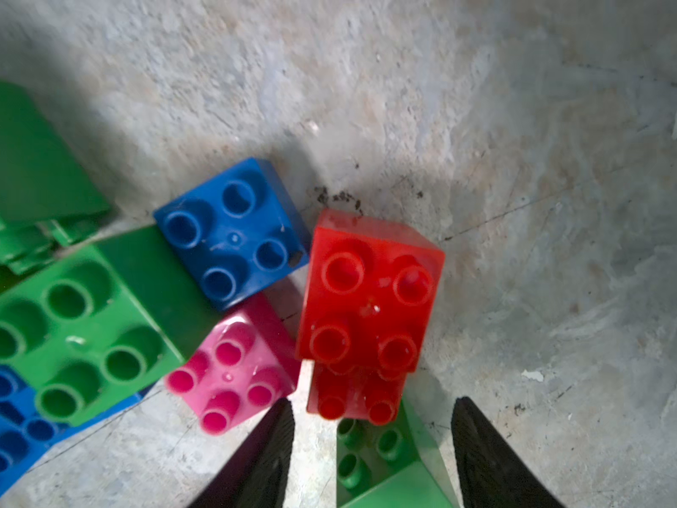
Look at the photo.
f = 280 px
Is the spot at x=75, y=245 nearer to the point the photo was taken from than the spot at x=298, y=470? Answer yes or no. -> Yes
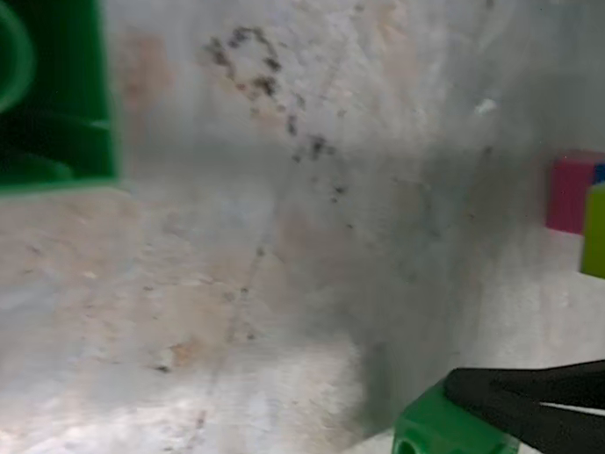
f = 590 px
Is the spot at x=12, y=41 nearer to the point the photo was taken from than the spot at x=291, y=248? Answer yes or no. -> Yes
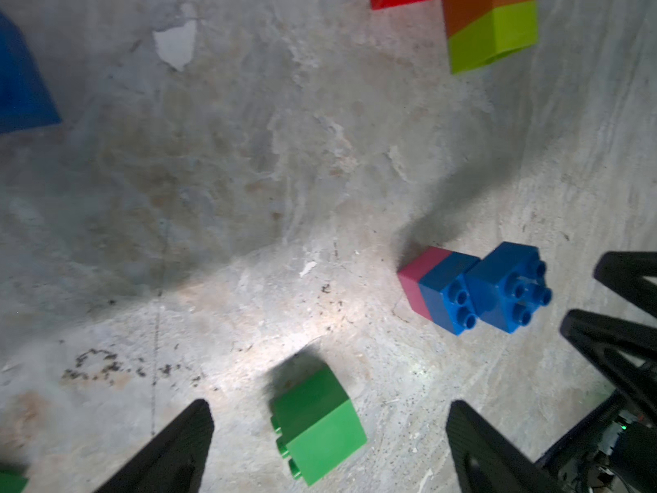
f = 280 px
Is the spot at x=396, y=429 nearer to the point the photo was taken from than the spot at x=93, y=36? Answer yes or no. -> No
